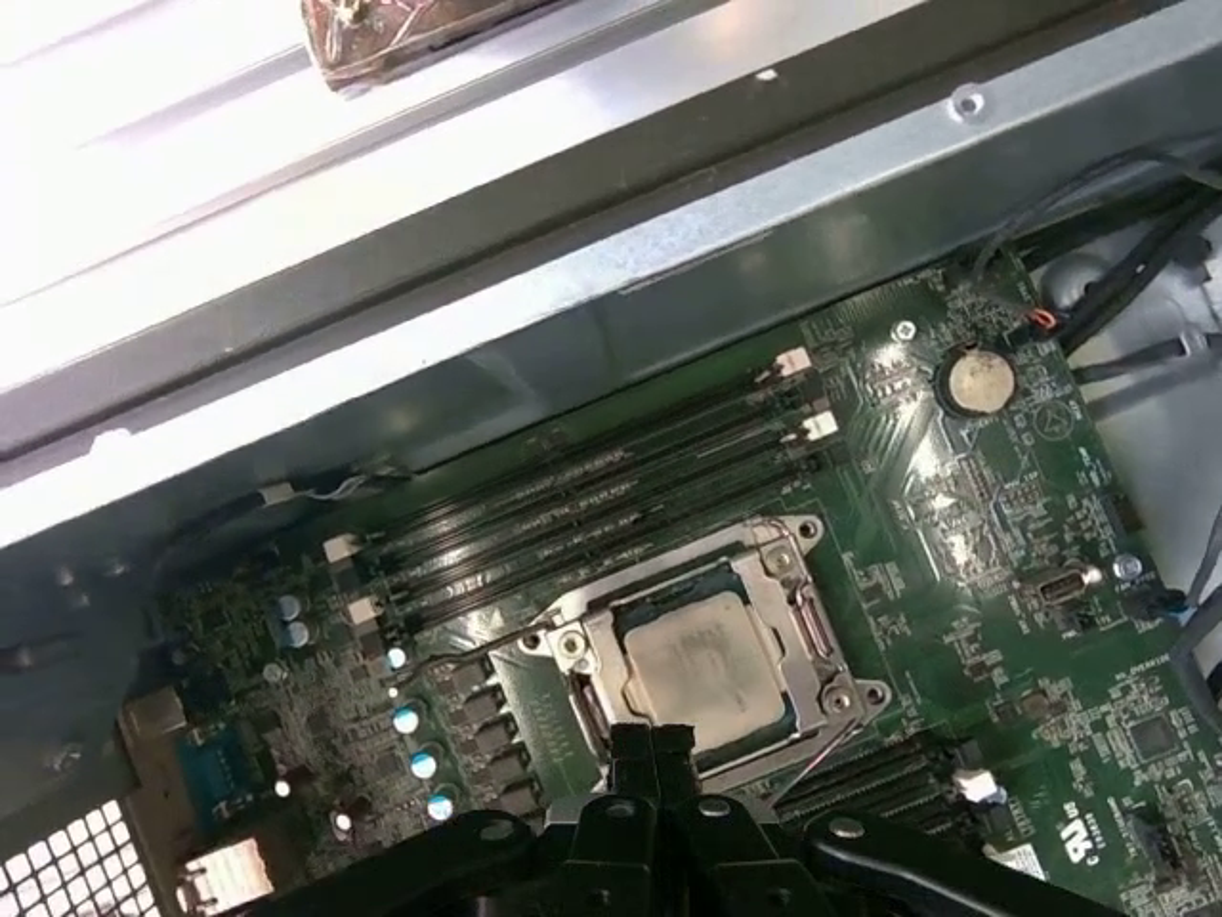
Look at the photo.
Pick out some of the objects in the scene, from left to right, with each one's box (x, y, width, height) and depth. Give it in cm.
1. black cable: [149, 470, 262, 120]; 21.7 cm
2. green motherboard: [162, 262, 1060, 655]; 23.7 cm
3. black RAM slot: [384, 428, 399, 172]; 24.1 cm
4. black RAM slot: [391, 481, 296, 123]; 24.0 cm
5. black cable: [395, 621, 157, 67]; 24.2 cm
6. black RAM slot: [405, 466, 397, 166]; 24.1 cm
7. silver CPU processor: [523, 516, 369, 275]; 23.0 cm
8. black RAM slot: [777, 734, 203, 112]; 23.1 cm
9. black cable: [972, 128, 250, 155]; 21.7 cm
10. black cable: [1012, 180, 187, 91]; 25.1 cm
11. black cable: [1058, 189, 164, 164]; 24.3 cm
12. black cable: [1073, 334, 149, 50]; 24.9 cm
13. black cable: [1169, 588, 53, 146]; 20.5 cm

